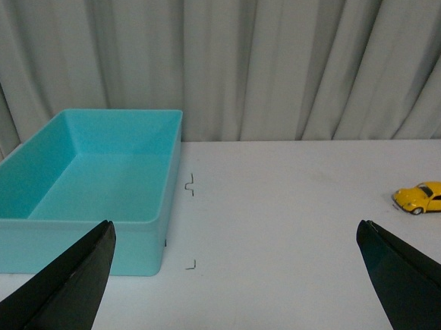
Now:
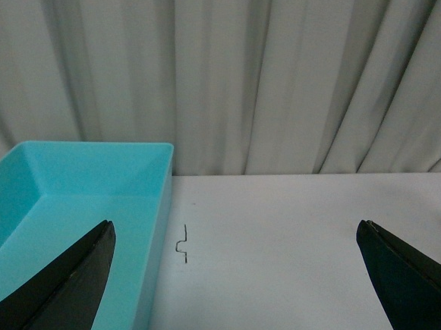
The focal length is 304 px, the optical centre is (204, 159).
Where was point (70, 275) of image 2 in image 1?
on the gripper
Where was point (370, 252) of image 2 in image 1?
on the gripper
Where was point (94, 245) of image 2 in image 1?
on the gripper
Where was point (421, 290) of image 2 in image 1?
on the gripper
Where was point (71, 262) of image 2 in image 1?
on the gripper
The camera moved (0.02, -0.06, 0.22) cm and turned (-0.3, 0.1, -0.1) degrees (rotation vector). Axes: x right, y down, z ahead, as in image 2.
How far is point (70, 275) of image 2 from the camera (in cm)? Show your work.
In image 1: it moves with the camera, so can't triangulate
Depth by eye ≈ 7.3 cm
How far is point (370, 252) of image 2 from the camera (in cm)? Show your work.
In image 1: it moves with the camera, so can't triangulate
Depth by eye ≈ 9.4 cm
